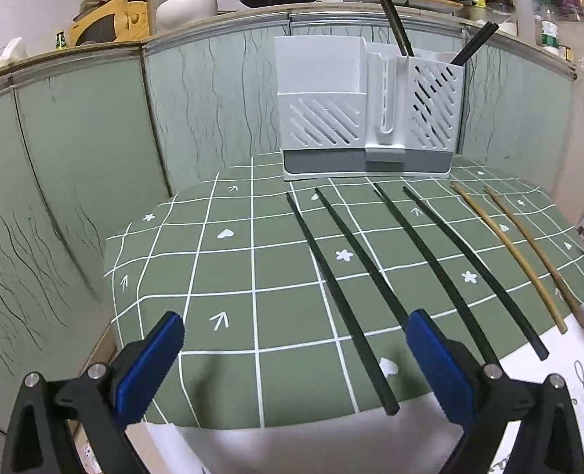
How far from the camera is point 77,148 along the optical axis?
45.2 centimetres

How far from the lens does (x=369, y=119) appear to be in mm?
296

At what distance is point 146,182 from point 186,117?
0.234m

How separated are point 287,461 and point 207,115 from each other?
78.0cm

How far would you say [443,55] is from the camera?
274 mm

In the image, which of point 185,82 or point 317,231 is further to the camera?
point 185,82

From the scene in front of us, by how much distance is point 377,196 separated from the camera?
0.290 meters

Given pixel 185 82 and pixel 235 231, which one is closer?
pixel 235 231

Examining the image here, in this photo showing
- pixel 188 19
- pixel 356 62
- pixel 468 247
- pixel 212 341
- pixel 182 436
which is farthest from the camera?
pixel 188 19

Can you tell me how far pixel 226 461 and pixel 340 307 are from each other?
120 millimetres

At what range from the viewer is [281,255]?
220 millimetres

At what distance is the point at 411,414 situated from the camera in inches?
4.31

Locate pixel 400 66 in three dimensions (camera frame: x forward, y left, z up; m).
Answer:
(0.253, -0.128, 0.201)

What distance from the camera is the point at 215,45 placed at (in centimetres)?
56.3

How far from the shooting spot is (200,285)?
195mm

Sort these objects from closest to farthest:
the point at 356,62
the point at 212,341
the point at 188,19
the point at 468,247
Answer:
the point at 212,341 < the point at 468,247 < the point at 356,62 < the point at 188,19

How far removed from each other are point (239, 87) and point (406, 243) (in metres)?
0.622

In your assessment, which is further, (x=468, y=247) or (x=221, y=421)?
(x=468, y=247)

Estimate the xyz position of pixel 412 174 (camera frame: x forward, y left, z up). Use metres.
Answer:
(0.333, -0.162, 0.085)

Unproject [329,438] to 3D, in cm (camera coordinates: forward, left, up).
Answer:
(10.4, -1.8, -9.8)

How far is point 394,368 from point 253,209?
210mm

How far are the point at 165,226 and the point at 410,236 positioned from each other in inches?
9.51

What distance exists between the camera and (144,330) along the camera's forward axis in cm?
16.9
